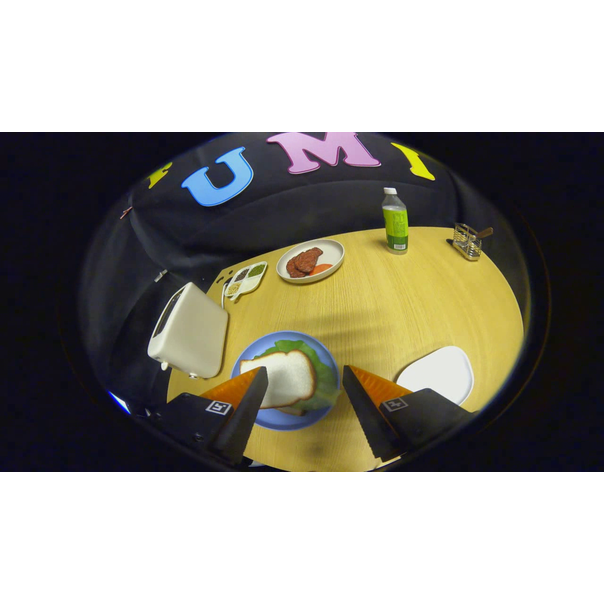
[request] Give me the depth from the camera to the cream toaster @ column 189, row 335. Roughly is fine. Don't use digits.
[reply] Twenty-four centimetres.
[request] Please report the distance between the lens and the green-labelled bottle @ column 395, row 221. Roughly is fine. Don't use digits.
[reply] Twenty-six centimetres.
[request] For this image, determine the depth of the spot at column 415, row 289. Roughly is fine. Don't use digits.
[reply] Twenty-six centimetres.
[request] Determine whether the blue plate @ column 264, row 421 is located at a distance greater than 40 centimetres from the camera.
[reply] No.
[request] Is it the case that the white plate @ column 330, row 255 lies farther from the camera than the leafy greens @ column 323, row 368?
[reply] Yes.
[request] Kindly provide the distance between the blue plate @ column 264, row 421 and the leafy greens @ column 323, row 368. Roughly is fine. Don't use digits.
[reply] Fifteen centimetres.
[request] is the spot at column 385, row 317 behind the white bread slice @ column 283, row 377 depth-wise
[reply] Yes.
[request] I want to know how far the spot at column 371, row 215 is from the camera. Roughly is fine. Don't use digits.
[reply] Forty-five centimetres.
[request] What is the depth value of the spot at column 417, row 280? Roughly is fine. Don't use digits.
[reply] Twenty-seven centimetres.
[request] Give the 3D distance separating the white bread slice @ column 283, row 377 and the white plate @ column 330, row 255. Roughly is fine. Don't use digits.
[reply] Thirty-eight centimetres.
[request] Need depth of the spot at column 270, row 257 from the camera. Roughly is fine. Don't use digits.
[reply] Fifty-six centimetres.
